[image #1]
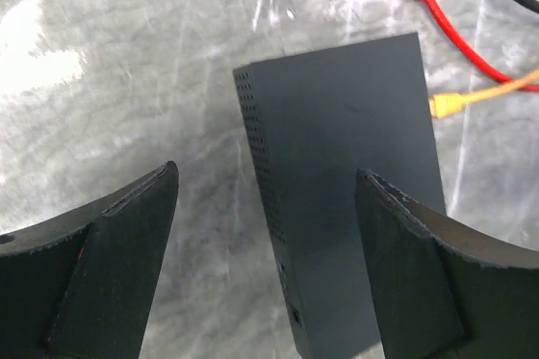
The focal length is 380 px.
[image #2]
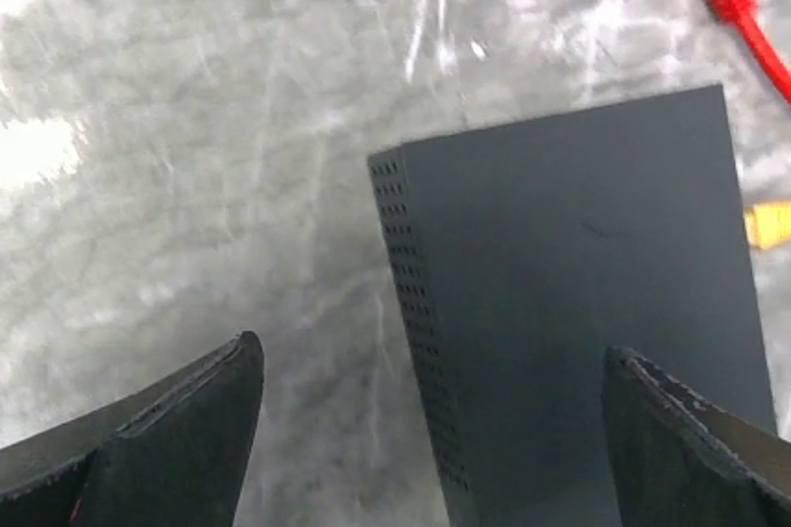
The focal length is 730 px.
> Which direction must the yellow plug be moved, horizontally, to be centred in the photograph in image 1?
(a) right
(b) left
b
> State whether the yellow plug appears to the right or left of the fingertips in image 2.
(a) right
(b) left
a
